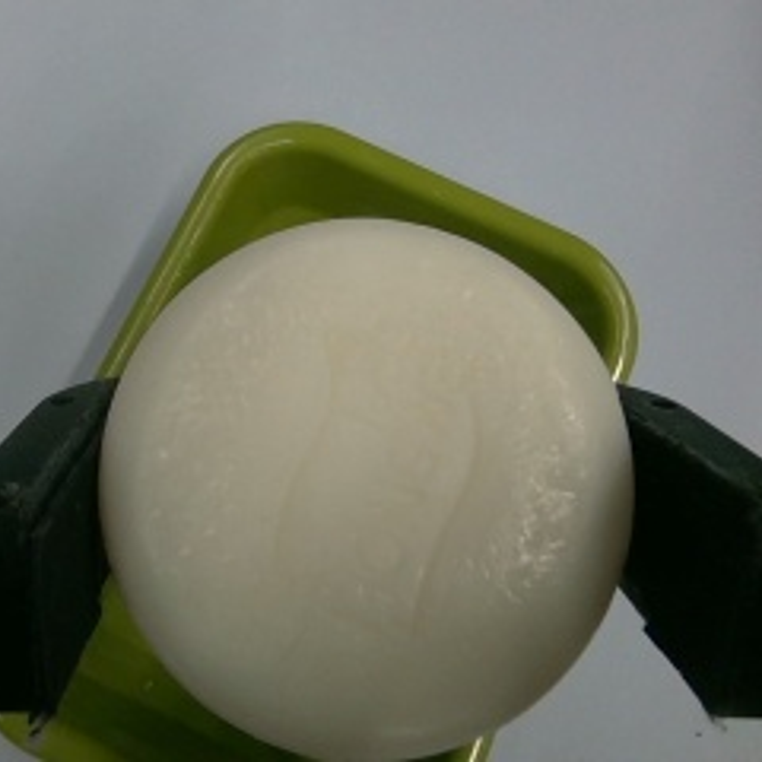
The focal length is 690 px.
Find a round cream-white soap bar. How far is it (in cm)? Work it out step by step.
Pixel: (369, 468)
Endpoints: (103, 488), (630, 488)
Size in pixels = 630 − 103 = 527 px
Real size ≈ 5.9 cm
Depth = focal length × real size ÷ size in pixels = 690 × 5.9 ÷ 527 = 7.7 cm
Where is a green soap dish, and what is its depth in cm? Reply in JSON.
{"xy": [300, 176], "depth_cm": 15.4}
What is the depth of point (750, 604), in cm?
6.8
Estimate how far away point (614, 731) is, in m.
0.156
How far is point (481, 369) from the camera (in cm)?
7.5
